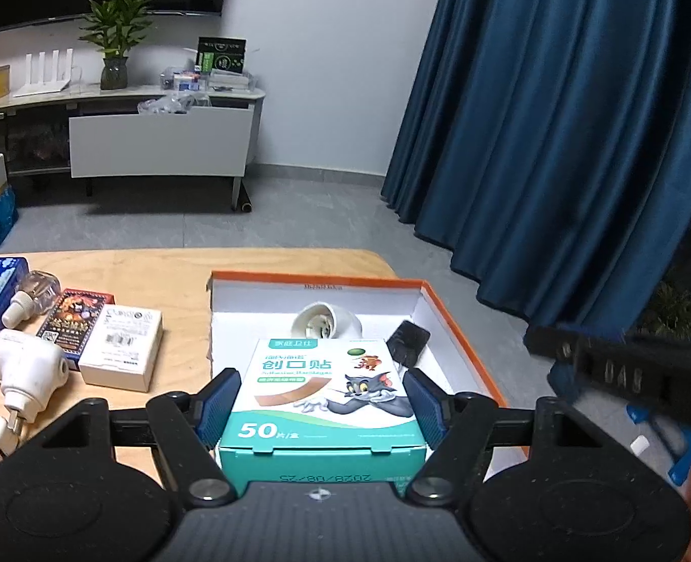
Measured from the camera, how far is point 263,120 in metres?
1.583

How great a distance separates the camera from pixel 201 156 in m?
1.123

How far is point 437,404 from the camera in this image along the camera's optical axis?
107mm

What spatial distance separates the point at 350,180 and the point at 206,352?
5.510 feet

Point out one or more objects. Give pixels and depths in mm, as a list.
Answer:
- orange-rimmed tray (461, 334): 359 mm
- white fitting (327, 324): 313 mm
- teal bandage box (324, 390): 123 mm

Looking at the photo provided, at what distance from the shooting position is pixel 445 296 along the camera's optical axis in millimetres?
1268

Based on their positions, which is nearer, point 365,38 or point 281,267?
point 281,267

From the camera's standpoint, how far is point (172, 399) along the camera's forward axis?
9.5 centimetres

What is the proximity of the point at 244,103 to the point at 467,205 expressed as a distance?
928mm

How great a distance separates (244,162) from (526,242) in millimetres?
964

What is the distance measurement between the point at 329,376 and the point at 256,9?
1647mm

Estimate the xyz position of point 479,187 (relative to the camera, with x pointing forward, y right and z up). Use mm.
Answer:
(1301, 493, 340)

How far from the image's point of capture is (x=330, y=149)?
5.819 feet

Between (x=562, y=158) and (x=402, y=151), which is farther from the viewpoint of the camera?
(x=402, y=151)

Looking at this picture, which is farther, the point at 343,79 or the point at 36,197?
the point at 343,79

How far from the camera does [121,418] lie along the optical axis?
82mm

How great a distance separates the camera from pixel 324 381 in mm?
127

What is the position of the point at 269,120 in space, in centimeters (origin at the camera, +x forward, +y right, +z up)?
(159.3, -33.5, 73.1)
